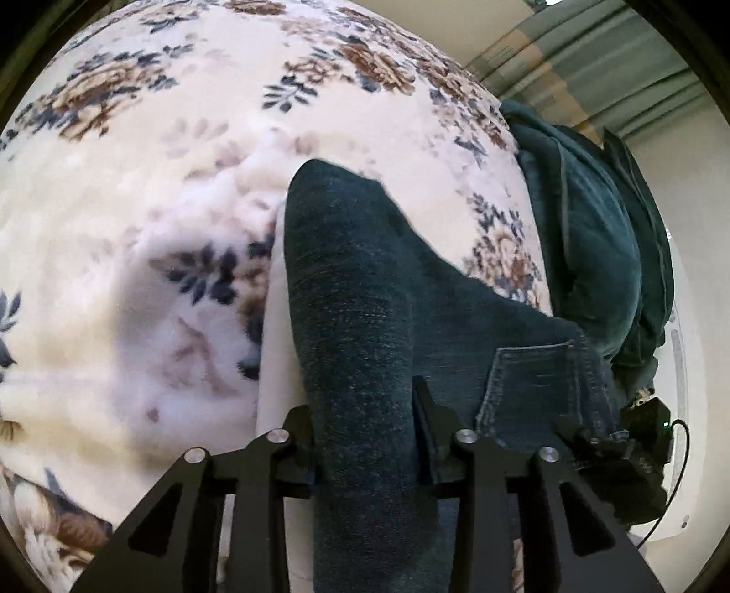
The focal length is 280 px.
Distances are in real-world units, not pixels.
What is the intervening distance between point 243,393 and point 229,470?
0.073 m

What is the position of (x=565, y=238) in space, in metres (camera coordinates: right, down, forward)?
(0.369, -0.129, 0.415)

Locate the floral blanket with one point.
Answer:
(136, 182)

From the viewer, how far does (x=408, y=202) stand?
26.0 centimetres

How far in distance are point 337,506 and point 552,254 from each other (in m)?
0.533

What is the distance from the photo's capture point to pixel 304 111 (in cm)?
22.1

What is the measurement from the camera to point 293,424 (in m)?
0.086

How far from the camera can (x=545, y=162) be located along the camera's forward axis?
0.486 meters

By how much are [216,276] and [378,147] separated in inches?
8.51

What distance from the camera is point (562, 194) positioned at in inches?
17.03

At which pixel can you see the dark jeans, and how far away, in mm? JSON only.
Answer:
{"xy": [356, 292], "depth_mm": 95}

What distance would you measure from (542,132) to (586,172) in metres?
0.207

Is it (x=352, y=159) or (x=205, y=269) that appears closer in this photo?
(x=205, y=269)

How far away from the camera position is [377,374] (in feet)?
0.283

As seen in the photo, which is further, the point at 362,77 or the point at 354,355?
the point at 362,77

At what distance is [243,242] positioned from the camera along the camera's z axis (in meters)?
0.155

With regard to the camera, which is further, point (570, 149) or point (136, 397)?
point (570, 149)

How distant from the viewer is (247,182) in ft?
0.552

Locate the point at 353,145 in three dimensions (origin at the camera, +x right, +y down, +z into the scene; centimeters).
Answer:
(-1.3, -15.9, 24.3)
